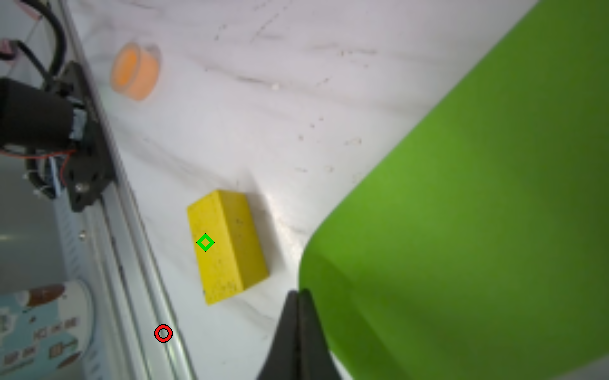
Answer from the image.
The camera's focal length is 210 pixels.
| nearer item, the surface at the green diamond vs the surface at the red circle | the surface at the green diamond |
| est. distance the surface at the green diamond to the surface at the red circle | 11 cm |
